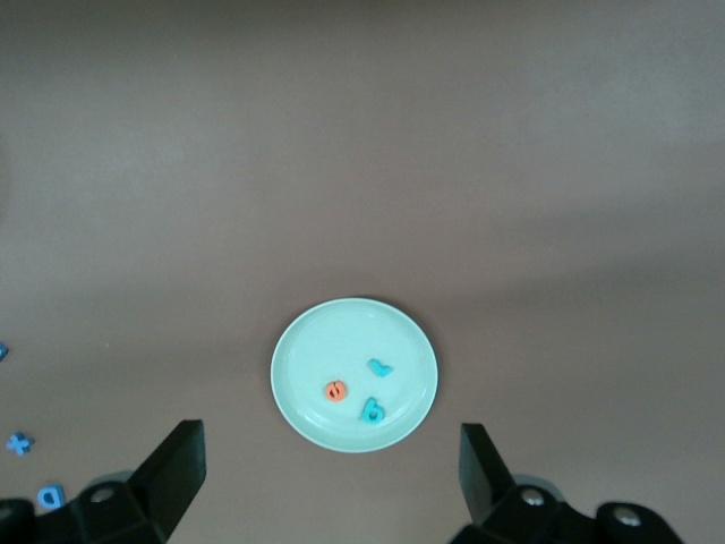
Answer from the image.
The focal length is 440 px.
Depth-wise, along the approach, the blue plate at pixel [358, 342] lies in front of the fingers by 36 cm.
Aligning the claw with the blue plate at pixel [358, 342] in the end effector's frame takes 1 cm to the right and 7 cm down.
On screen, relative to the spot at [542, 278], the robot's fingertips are lower.
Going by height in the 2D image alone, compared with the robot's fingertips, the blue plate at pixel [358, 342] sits higher.
